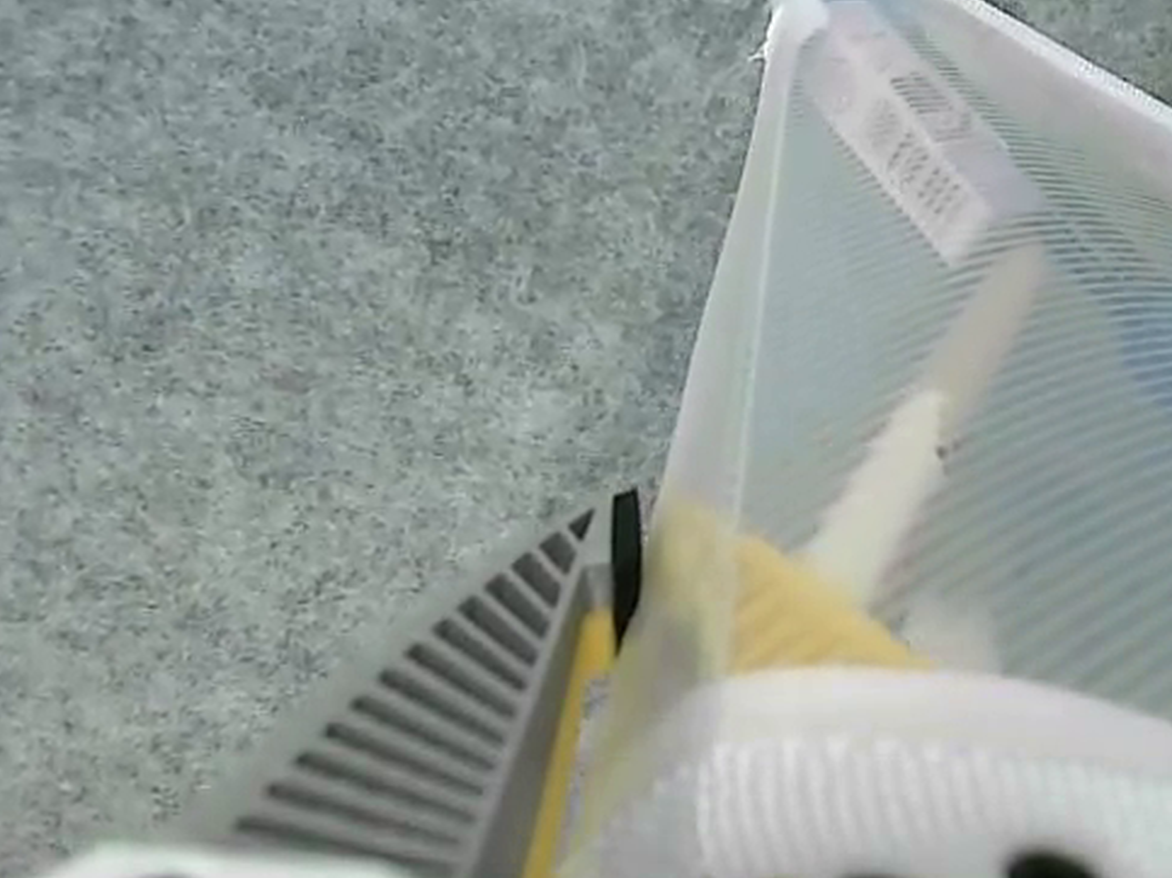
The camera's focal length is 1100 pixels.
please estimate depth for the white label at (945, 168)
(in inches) Around 6.8 inches
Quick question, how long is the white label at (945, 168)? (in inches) Around 1.6 inches
